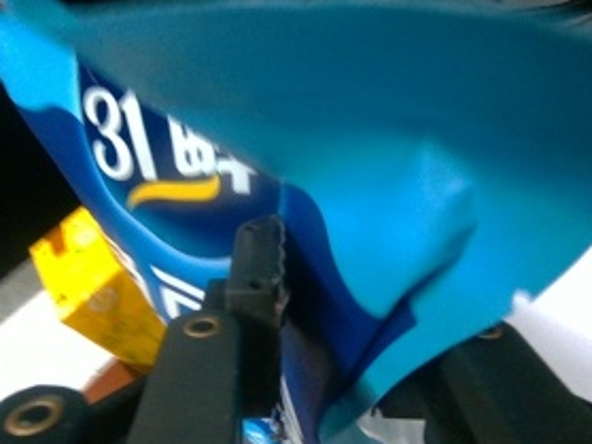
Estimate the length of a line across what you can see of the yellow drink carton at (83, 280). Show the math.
Actual size ~ 9.1 cm
Opposite edges: (52, 233), (140, 366)
Apparent size = sqrt((140 - 52)**2 + (366 - 233)**2) = 159 px
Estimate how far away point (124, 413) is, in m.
0.066
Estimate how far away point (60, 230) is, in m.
0.263
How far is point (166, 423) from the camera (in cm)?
5.4
